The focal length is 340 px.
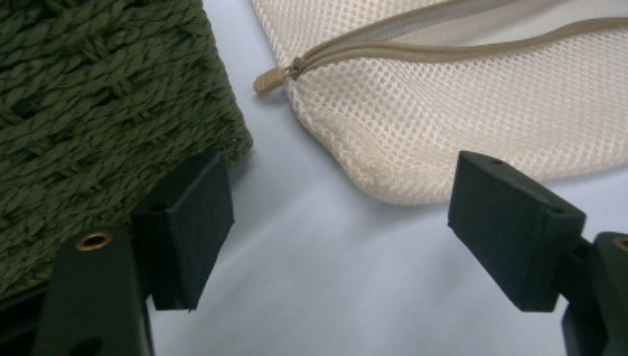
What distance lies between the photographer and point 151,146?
0.111 meters

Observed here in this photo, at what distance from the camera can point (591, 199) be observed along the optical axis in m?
0.138

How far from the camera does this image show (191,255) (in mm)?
75

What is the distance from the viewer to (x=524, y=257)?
2.87 inches

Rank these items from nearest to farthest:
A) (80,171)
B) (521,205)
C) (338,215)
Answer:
(521,205) → (80,171) → (338,215)

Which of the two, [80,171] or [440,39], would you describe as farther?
[440,39]

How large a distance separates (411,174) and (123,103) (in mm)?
101

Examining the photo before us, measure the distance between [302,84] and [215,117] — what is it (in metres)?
0.049

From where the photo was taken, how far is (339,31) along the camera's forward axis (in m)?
0.163

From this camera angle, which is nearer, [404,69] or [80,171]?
[80,171]

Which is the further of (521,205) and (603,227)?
(603,227)

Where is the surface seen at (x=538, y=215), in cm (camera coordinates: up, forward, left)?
(-0.8, 6.9, -4.7)

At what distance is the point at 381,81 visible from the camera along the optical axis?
0.497 ft

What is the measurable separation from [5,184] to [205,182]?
55 mm

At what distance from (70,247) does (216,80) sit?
63 millimetres

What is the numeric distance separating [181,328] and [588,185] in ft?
0.562

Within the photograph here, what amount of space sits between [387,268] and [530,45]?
0.140 m

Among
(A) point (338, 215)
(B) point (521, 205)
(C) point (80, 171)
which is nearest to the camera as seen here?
(B) point (521, 205)

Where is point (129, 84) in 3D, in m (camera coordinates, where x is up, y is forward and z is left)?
(0.025, 0.092, 0.050)

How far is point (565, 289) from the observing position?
2.70 inches

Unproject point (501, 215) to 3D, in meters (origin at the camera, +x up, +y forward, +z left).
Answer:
(-0.009, 0.080, -0.045)

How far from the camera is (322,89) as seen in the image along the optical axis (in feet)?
0.492

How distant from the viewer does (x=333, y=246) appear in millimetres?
129
